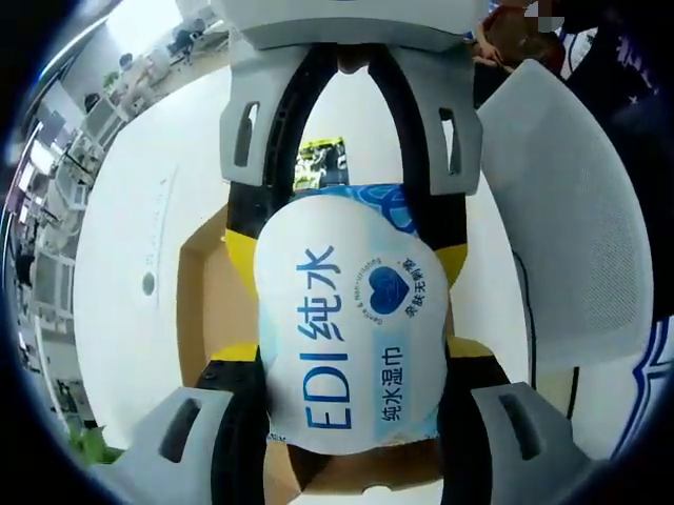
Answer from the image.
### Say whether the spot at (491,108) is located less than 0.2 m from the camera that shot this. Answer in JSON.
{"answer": false}

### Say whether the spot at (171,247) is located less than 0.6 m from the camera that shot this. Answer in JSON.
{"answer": true}

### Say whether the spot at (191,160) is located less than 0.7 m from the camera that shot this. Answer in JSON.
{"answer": true}

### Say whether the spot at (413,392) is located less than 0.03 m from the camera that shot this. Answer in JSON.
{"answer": false}

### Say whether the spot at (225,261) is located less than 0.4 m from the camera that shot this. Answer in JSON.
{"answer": true}

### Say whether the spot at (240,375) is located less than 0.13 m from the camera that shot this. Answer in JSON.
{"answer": true}

